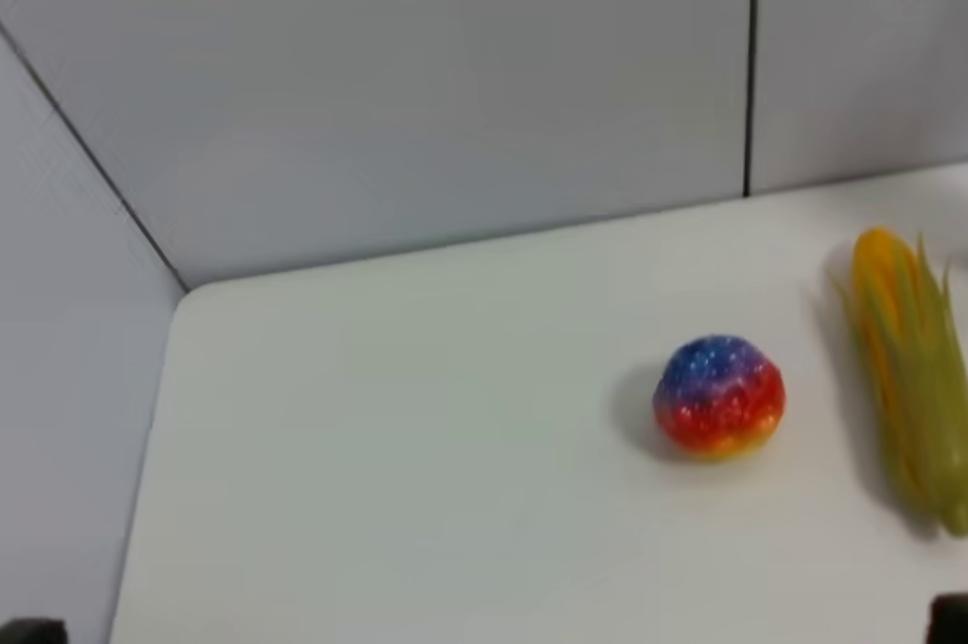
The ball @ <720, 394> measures 2.5 inches across.
